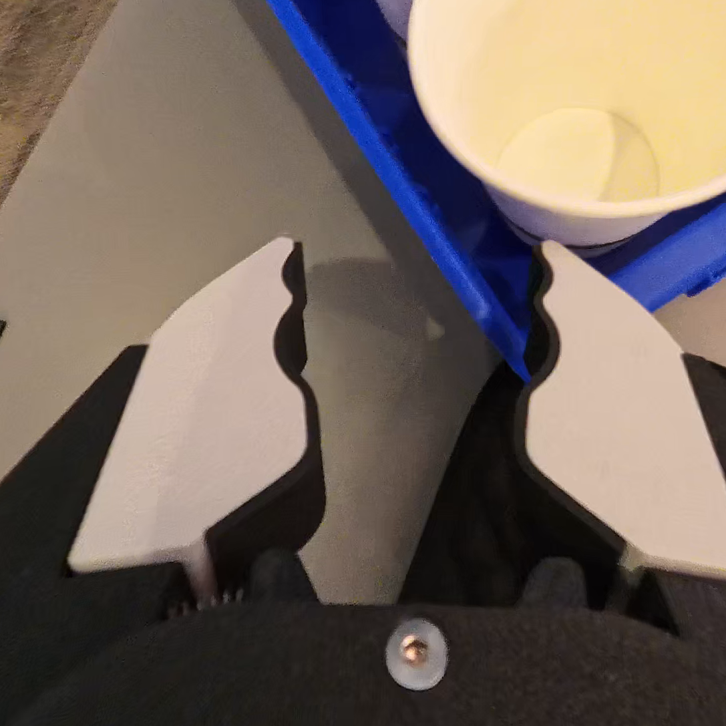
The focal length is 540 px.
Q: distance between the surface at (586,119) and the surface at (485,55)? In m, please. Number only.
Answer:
0.055
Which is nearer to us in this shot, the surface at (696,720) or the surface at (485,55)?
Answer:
surface at (696,720)
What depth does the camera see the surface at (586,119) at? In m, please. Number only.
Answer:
0.170
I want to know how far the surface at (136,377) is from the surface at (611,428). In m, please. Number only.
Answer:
0.073
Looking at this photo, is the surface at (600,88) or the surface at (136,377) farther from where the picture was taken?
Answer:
surface at (600,88)
